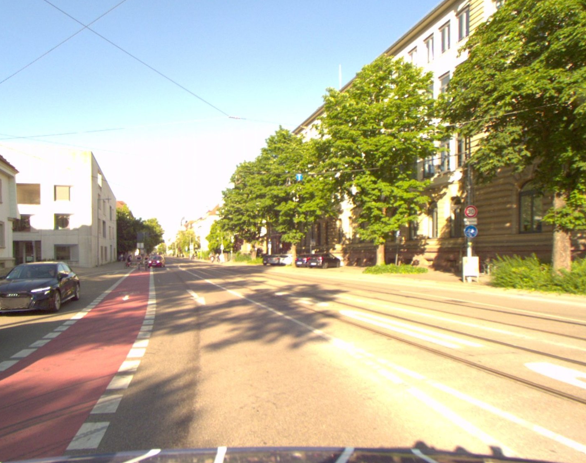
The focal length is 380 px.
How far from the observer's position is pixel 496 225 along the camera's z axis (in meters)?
26.0

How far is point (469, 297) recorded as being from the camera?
15246mm

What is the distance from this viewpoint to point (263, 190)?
4161 centimetres

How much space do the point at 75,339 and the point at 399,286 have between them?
15.9 m

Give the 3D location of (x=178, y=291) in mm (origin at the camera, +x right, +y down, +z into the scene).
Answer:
(-5013, 2604, 15445)

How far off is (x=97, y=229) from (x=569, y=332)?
46.0m

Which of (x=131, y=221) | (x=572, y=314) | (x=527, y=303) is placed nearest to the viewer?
(x=572, y=314)

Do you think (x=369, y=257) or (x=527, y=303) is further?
(x=369, y=257)

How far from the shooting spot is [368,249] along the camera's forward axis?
39.0 m

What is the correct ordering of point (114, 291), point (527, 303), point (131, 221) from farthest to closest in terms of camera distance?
point (131, 221), point (114, 291), point (527, 303)

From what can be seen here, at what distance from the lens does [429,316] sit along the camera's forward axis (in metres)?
10.2

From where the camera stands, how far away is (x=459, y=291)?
17.8 metres

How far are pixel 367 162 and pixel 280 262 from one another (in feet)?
72.5

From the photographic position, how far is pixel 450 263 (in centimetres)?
2995

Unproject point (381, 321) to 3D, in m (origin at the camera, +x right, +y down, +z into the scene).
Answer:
(1.99, 2.18, 9.45)

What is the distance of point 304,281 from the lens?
71.8ft

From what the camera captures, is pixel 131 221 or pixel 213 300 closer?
pixel 213 300

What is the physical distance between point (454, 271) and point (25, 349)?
27.8 meters

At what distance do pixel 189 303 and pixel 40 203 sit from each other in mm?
37816

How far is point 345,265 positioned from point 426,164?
43.3 feet

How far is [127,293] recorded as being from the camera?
1506cm

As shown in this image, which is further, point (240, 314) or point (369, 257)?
point (369, 257)

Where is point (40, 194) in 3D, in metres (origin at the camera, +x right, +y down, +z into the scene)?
(-29.22, -4.41, 39.17)
